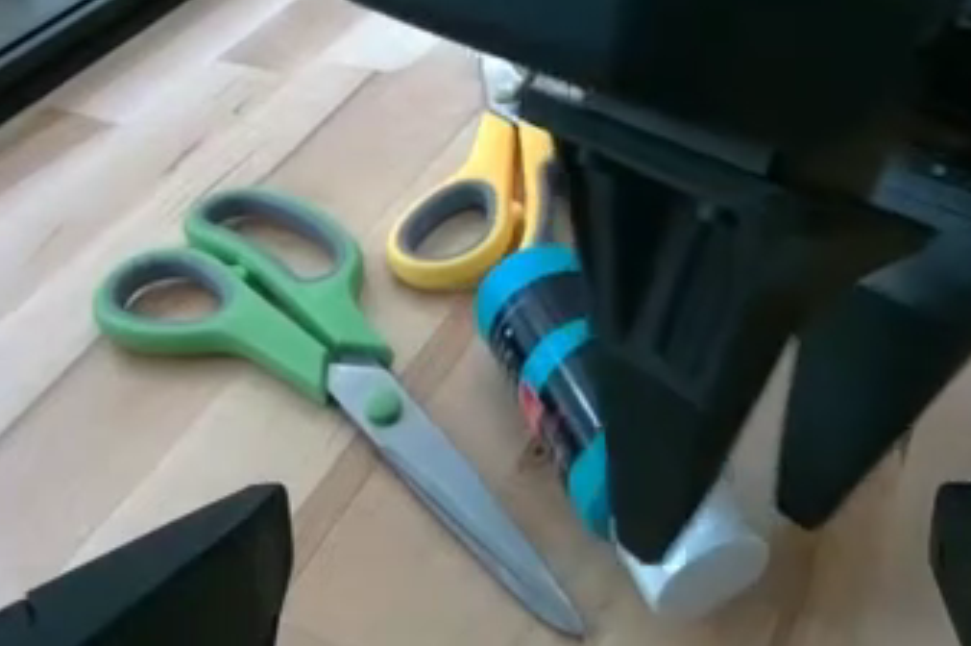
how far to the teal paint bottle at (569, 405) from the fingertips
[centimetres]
10.8 centimeters
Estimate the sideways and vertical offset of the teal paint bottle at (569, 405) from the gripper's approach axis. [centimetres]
0.2 centimeters left and 3.0 centimeters down
